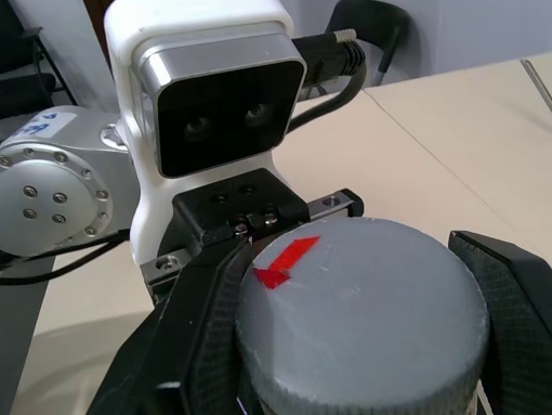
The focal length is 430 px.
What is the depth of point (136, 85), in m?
0.102
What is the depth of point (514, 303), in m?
0.072
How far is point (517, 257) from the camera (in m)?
0.079
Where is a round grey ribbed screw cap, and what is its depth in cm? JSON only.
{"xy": [358, 325], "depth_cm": 7.3}
